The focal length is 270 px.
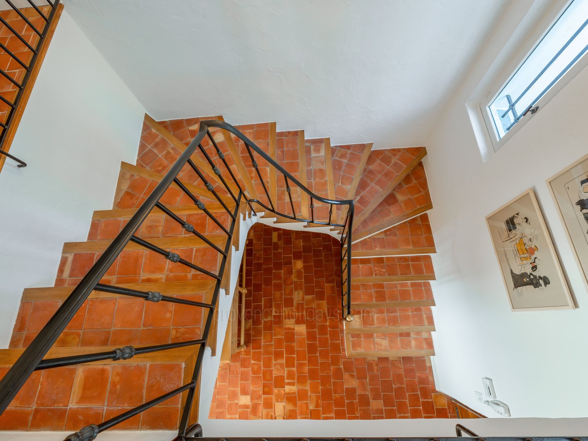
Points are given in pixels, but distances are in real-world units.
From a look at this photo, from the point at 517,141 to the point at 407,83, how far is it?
1.16m

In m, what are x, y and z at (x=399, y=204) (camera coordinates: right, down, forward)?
(1.31, -0.20, 3.36)

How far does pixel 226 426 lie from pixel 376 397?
3.15 metres

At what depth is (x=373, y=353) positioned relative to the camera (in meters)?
3.30

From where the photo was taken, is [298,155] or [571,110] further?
[298,155]

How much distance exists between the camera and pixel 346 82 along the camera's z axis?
2.60 meters

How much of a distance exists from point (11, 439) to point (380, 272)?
3.23m

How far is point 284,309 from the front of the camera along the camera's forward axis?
4.20 metres

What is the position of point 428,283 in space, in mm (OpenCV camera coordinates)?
(1692, 790, 3432)

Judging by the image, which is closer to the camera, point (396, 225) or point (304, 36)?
point (304, 36)

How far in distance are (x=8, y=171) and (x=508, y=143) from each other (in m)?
3.19

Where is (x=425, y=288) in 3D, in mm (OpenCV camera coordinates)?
(1650, 849, 3420)

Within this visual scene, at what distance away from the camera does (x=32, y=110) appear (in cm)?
171

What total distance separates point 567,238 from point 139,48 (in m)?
3.28

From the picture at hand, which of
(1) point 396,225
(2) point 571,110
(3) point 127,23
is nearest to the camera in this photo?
(2) point 571,110

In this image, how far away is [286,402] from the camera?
3.76 meters

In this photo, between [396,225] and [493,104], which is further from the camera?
[396,225]

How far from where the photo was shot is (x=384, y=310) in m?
3.39

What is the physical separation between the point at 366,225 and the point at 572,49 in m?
2.12

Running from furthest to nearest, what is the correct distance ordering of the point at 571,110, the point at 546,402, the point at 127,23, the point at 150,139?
the point at 150,139 > the point at 127,23 > the point at 546,402 > the point at 571,110

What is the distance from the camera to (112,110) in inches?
96.1

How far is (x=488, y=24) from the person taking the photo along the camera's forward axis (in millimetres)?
2033

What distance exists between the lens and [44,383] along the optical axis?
133cm
